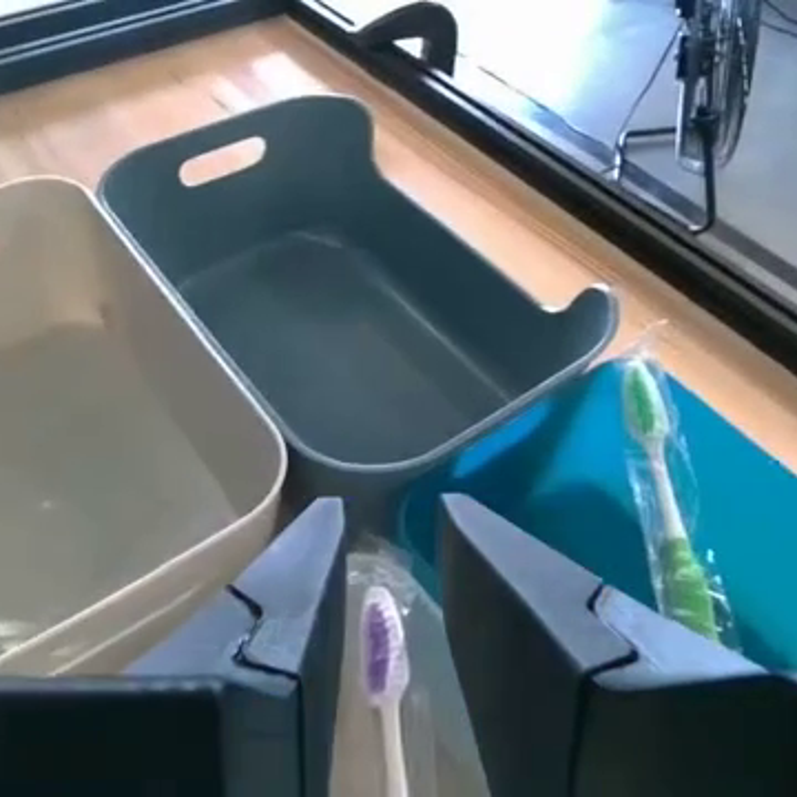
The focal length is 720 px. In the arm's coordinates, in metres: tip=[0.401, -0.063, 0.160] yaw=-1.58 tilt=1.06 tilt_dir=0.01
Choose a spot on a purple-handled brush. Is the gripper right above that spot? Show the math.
Purple-handled brush: at (386, 643)
Going straight down, the gripper lands at: (383, 734)
Error right in the picture: about 0.001 m
Error up in the picture: about 0.021 m
Picture right, in the arm's axes = (cos(yaw), sin(yaw)) = (cos(-1.58), sin(-1.58)) = (-0.009, -1.000)
Picture up, in the arm's axes = (-sin(yaw), cos(yaw)) = (1.000, -0.009)
Move = error right * picture right + error up * picture up = 0.001 * (-0.009, -1.000) + 0.021 * (1.000, -0.009) = (0.021, -0.001) m
Target = tip + move = (0.401, -0.063) + (0.021, -0.001) = (0.422, -0.064) m
Distance to move = sqrt(0.021^2 + (-0.001)^2) = 0.021 m
Lined up (within 0.02 m)? 0.021 >= 0.02, so no
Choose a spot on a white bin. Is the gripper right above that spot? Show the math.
White bin: at (40, 450)
Going straight down, the gripper lands at: (383, 734)
Error right in the picture: about -0.141 m
Error up in the picture: about 0.127 m
Picture right, in the arm's axes = (cos(yaw), sin(yaw)) = (cos(-1.58), sin(-1.58)) = (-0.009, -1.000)
Picture up, in the arm's axes = (-sin(yaw), cos(yaw)) = (1.000, -0.009)
Move = error right * picture right + error up * picture up = -0.141 * (-0.009, -1.000) + 0.127 * (1.000, -0.009) = (0.128, 0.140) m
Target = tip + move = (0.401, -0.063) + (0.128, 0.140) = (0.529, 0.077) m
Distance to move = sqrt(0.128^2 + 0.140^2) = 0.190 m
Lined up (within 0.02 m)? 0.190 >= 0.02, so no
